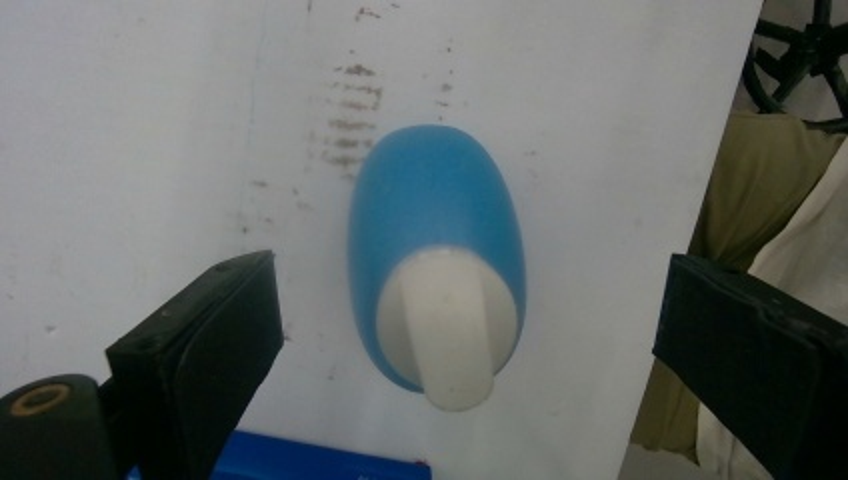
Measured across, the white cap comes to 1.3 inches.
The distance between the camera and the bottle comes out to 4.4 inches.
